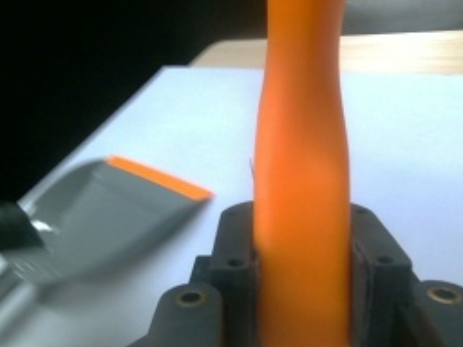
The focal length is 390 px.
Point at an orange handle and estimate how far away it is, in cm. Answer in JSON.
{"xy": [302, 154], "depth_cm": 8.2}
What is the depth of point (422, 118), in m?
0.299
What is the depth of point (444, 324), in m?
0.061
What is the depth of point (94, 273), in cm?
31.9
